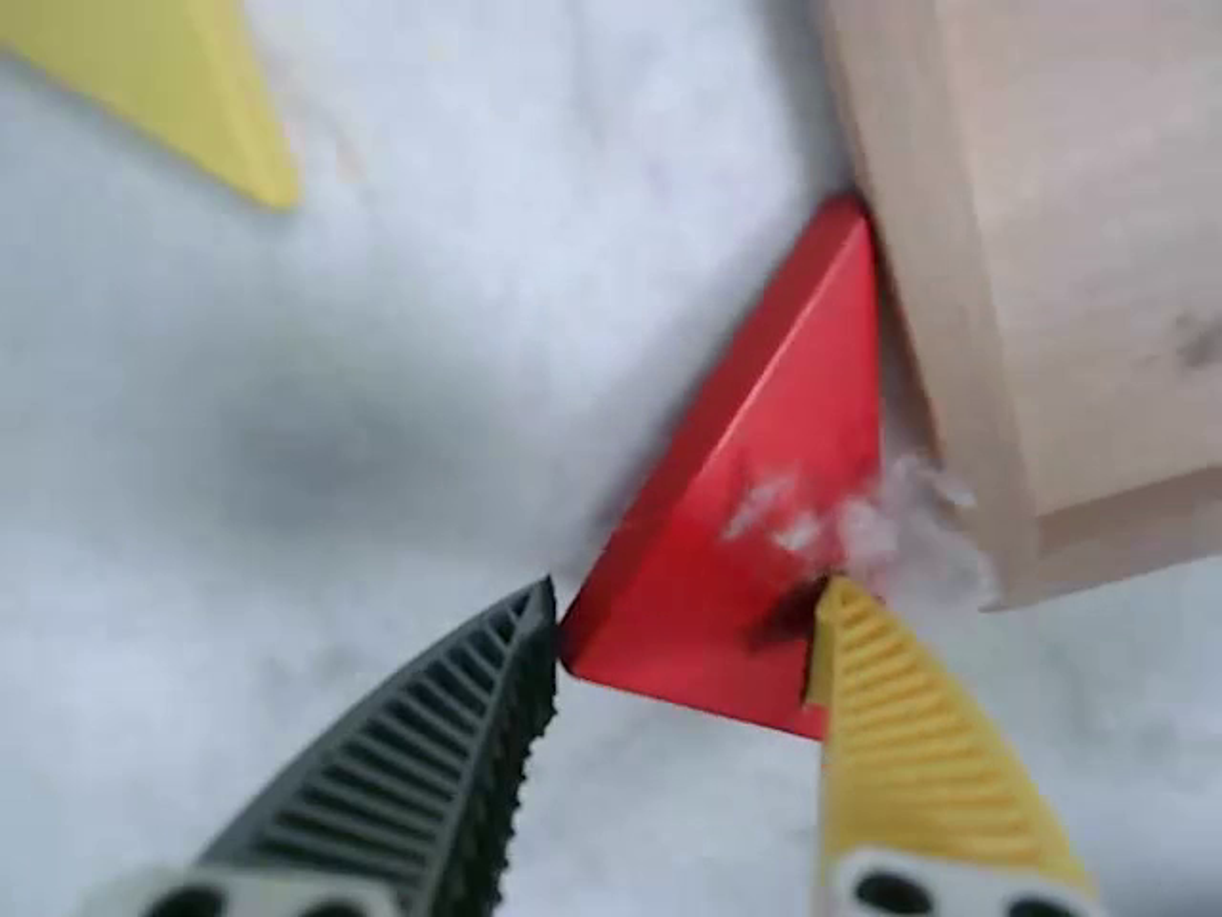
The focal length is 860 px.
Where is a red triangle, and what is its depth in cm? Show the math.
Location: (676, 616)
Opposite edges: (686, 704), (778, 272)
Span in pixels = sqrt((778 - 686)^2 + (704 - 272)^2) = 442 px
Real span ≈ 6.2 cm
Depth = focal length * real span / span in pixels = 860 * 6.2 / 442 = 12.1 cm
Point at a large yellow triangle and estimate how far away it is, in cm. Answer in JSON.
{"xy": [172, 65], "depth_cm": 8.9}
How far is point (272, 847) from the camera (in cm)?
8.1
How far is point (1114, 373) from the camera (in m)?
0.117
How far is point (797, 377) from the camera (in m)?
0.105
